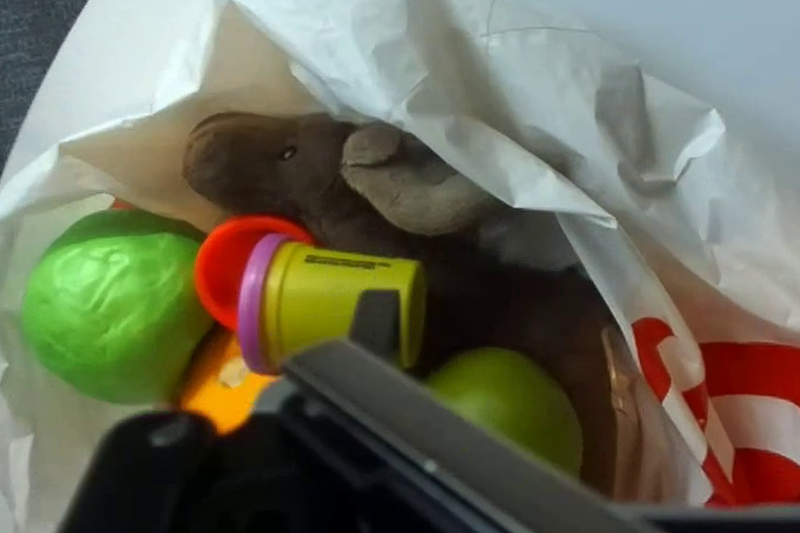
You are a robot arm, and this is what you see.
1. Can you tell how far the yellow container seen at 320,279 is from the camera?
28.5 centimeters.
2. For a two-finger grasp, how wide is the green ball seen at 114,320?
6.8 centimeters.
3. The green ball seen at 114,320 to the yellow container seen at 320,279, how far?
9.3 centimeters.
4. Estimate how far from the lens the apple-like green fruit seen at 491,384 is.
29.6 centimeters.
